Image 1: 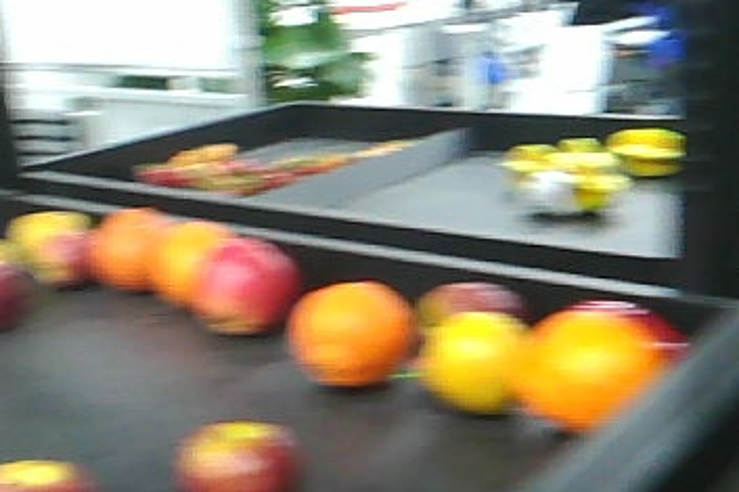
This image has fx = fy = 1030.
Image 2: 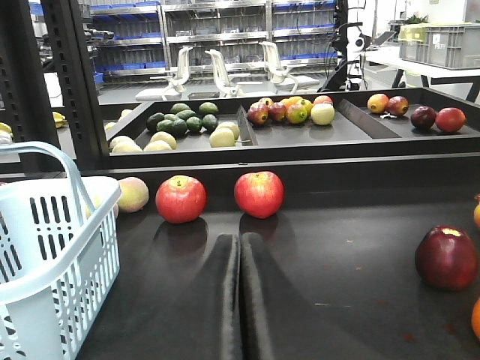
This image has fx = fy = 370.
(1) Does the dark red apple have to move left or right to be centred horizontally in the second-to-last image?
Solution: right
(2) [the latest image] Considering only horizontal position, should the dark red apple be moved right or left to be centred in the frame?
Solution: left
